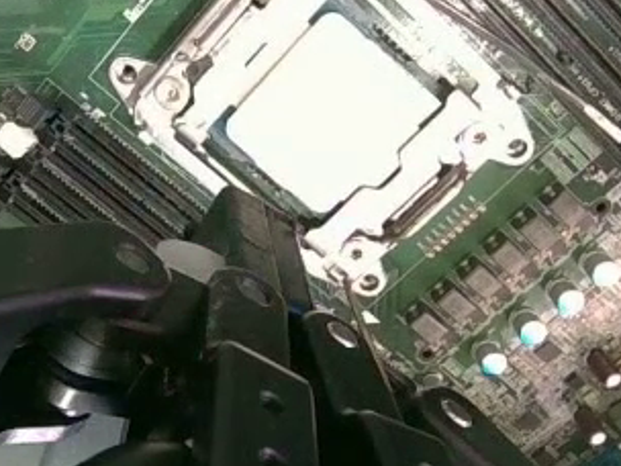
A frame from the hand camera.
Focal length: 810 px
The socket at pixel (342, 109) and the spot at (393, 35): distance (inches)? Just the number.
0.9

How far back from the lens is the socket at pixel (342, 109) (inches)? Just the number.
8.7

Find the distance between the spot at (434, 72) and the camera. Use inches. Just the number.
8.9

